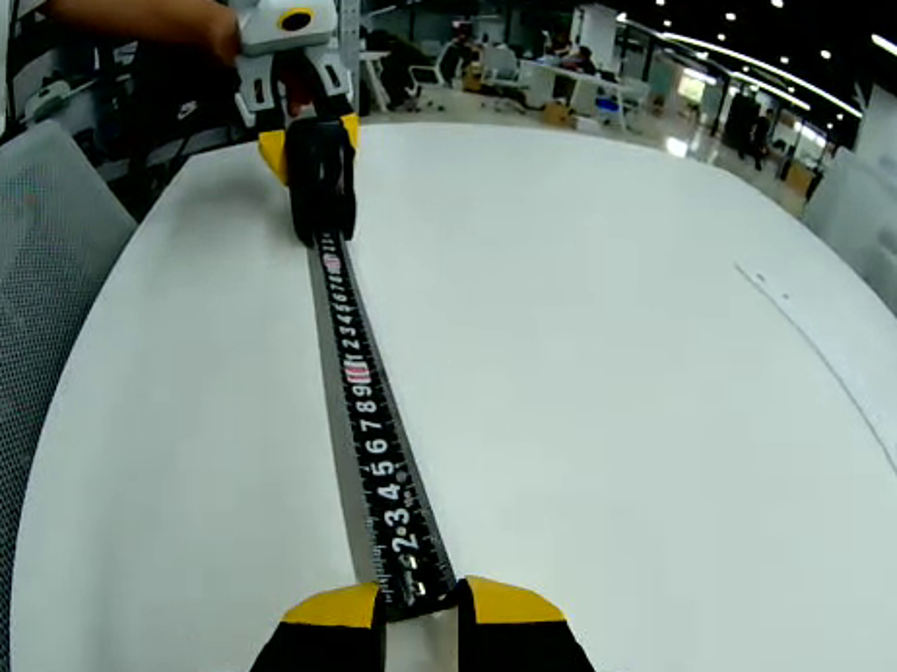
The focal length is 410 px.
- Find the distance between the tape measure and the camera. Measure in centimetres.
- I'd say 11.8cm.
- Could you tell me the width of the tape measure, in centimetres?
- Approximately 2.7cm.
